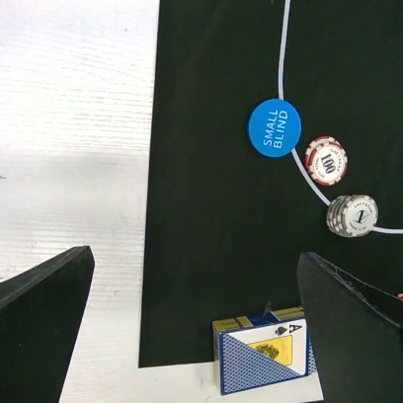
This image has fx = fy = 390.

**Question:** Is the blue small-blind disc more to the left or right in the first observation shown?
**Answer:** Right.

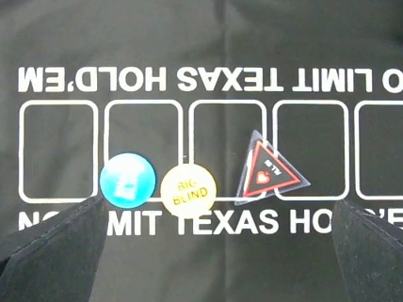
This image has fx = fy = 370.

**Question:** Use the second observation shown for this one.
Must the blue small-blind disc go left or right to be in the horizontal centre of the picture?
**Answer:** Right.

